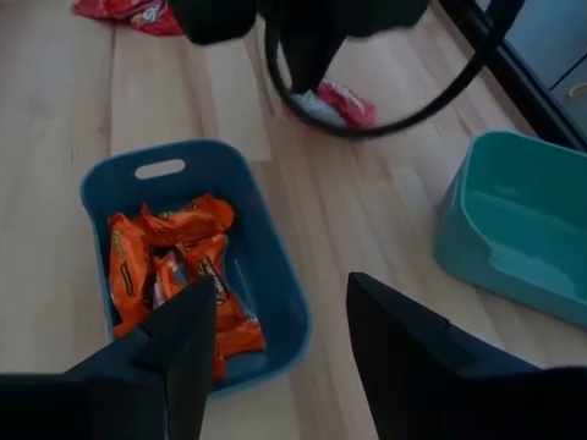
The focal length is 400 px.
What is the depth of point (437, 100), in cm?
37.2
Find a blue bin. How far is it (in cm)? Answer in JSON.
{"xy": [215, 172], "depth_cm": 27.8}
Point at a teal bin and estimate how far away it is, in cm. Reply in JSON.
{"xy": [528, 237], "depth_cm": 30.2}
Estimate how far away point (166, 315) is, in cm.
8.0
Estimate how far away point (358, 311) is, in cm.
9.1
